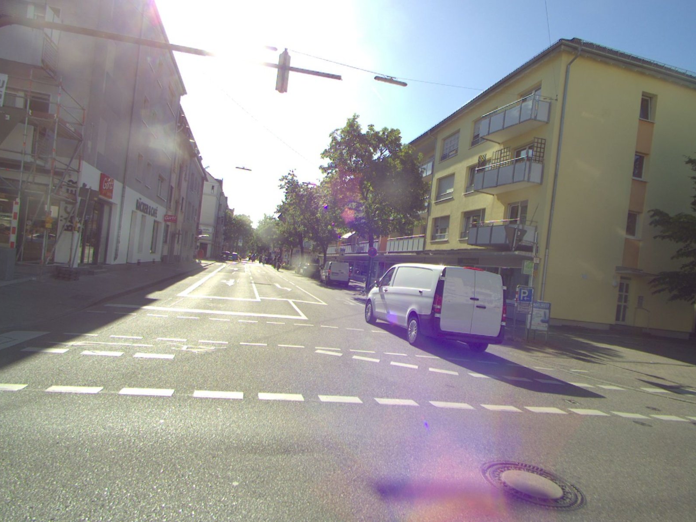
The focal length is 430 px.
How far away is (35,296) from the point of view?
1062 cm

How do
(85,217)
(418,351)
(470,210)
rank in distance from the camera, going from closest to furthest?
(418,351)
(85,217)
(470,210)

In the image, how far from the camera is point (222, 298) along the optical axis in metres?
16.2

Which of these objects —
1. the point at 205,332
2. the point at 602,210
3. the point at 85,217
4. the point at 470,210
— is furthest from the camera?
the point at 470,210

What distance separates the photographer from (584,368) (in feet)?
33.1

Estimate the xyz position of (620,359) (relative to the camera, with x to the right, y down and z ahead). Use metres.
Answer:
(7.74, 2.69, 12.06)

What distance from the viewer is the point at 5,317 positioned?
8.12 meters

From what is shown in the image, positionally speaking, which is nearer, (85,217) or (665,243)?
(85,217)

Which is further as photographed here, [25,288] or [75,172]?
[75,172]

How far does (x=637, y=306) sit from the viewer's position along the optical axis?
67.5ft

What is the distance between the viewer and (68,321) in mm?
8557

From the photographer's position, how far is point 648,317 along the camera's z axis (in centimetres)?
2073

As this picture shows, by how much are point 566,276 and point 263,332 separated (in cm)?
1567

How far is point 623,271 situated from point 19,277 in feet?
78.4

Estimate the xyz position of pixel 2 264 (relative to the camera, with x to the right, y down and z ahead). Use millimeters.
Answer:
(-8851, 91, 11092)

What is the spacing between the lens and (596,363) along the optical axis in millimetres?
11033

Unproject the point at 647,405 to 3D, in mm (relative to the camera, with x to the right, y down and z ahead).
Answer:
(4934, 2289, 6959)

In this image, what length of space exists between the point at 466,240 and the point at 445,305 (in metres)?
17.9

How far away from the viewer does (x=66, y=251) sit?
14.7 meters

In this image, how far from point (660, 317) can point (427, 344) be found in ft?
58.5

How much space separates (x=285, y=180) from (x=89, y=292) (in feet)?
152

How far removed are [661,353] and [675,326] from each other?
9165 mm

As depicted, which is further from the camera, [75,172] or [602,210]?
[602,210]
